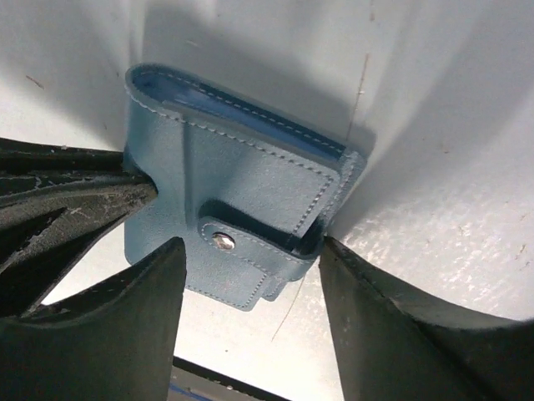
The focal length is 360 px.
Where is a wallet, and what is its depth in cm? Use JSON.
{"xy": [254, 179], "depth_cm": 11.4}
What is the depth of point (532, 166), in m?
0.10
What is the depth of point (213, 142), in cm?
10.9
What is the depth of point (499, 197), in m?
0.11
